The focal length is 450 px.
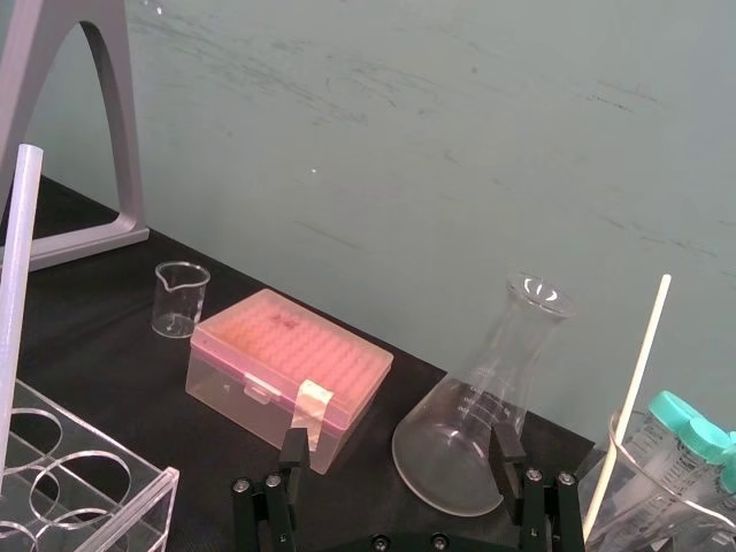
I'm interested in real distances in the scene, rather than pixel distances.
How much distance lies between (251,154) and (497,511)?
612mm

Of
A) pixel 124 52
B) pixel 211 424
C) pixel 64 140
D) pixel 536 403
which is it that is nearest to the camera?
pixel 211 424

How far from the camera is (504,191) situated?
0.610 meters

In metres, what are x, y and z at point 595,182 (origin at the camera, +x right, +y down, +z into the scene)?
(0.282, -0.128, 0.571)

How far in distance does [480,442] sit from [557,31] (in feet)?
1.626

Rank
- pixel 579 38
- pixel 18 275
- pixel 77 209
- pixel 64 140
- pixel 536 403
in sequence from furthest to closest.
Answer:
pixel 64 140 → pixel 536 403 → pixel 579 38 → pixel 77 209 → pixel 18 275

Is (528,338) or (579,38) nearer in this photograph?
(528,338)

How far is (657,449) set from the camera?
0.254 meters

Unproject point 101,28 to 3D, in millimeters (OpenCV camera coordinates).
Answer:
(-198, -187, 329)

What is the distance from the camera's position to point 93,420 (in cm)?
26.6

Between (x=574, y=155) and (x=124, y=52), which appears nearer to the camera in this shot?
(x=124, y=52)

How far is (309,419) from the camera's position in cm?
26.8

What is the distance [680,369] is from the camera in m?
0.607

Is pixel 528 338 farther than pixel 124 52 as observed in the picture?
No

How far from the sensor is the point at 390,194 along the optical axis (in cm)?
66.4

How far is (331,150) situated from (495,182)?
0.241m

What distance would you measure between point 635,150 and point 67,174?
37.40 inches

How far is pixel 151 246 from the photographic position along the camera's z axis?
45.7 cm

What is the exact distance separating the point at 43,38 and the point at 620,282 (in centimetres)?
64.4

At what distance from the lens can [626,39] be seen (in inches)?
20.28

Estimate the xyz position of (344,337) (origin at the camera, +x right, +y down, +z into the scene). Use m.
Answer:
(-0.021, 0.040, 0.333)

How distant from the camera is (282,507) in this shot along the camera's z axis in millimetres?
141

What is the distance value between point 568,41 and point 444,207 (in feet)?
0.814
